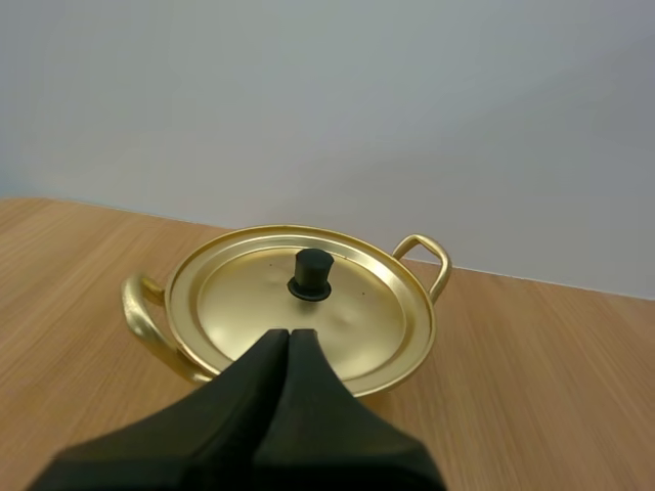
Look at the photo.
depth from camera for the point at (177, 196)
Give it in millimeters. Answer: 426
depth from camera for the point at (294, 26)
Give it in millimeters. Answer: 334
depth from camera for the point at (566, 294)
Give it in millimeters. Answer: 439
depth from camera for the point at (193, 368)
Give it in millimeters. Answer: 178
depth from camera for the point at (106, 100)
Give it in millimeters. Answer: 376
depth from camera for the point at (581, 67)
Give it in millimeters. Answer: 339
